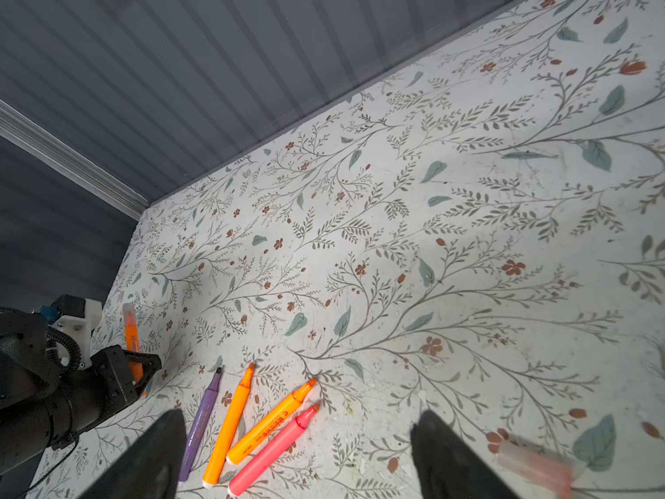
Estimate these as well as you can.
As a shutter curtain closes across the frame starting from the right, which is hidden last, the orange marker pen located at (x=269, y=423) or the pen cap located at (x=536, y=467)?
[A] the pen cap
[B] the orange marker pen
B
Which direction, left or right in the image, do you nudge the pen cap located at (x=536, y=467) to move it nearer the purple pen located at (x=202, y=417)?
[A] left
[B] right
A
